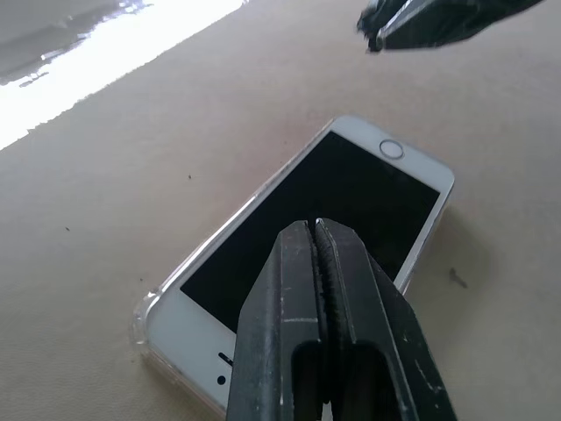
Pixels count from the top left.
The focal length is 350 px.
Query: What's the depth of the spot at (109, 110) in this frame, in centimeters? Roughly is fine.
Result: Approximately 15 centimeters.
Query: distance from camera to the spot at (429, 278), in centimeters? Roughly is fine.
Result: I'd estimate 13 centimeters.
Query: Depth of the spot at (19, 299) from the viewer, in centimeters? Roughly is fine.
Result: It's 10 centimeters away.
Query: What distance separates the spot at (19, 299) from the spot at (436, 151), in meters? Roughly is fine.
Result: Roughly 0.18 meters in a straight line.
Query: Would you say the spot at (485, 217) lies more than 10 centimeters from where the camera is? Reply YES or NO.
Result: YES.
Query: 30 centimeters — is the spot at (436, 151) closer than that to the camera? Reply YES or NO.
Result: YES.
